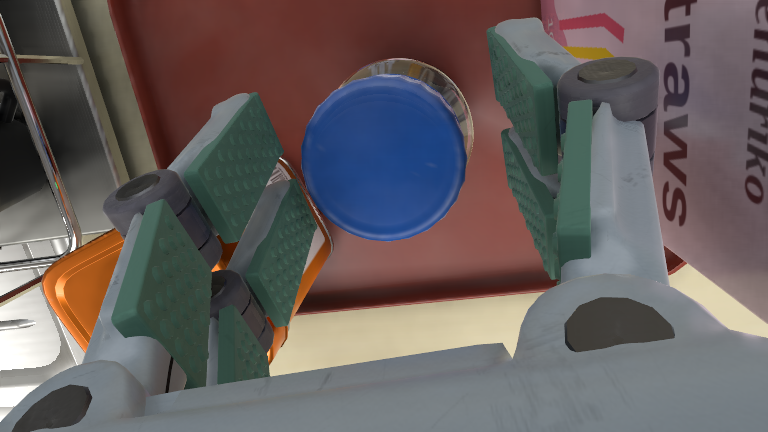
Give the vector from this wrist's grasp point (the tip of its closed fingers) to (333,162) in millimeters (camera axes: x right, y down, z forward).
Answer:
(-16, -1, 3)

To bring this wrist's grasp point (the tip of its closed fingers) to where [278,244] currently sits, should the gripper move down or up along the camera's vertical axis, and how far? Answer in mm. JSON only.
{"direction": "down", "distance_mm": 22}

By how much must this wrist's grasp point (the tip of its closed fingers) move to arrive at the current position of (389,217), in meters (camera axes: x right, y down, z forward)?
(0.000, 0.015, 0.006)

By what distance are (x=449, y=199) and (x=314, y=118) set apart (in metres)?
0.044

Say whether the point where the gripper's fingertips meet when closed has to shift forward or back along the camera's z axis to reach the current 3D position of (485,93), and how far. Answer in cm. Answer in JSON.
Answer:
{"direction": "forward", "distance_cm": 12.3}

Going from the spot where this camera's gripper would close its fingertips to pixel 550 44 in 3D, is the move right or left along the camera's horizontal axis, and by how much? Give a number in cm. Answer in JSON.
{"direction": "right", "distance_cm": 3.4}

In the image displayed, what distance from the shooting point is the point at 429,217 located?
0.132 meters

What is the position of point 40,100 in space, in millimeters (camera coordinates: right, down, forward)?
(-197, -66, 263)

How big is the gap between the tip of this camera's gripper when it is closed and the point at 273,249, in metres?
0.039

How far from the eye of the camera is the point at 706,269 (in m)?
0.108

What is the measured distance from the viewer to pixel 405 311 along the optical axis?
0.300m

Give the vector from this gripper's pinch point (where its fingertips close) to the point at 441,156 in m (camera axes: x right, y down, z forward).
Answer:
(0.014, -0.002, -0.001)

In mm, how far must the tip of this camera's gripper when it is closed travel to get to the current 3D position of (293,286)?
44

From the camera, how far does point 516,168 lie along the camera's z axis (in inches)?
4.76

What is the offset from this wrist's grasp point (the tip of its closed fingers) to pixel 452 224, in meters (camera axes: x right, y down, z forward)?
(0.040, 0.020, 0.147)

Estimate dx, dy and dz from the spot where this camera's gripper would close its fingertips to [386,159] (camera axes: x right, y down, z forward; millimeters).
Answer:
(-1, -1, 1)

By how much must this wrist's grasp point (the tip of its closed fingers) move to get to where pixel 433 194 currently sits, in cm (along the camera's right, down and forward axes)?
(1.3, 0.8, 0.2)

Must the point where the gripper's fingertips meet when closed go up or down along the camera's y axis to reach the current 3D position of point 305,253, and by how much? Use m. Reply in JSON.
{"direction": "down", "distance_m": 0.026}

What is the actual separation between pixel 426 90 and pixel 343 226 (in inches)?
1.80

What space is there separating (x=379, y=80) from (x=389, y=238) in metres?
0.045
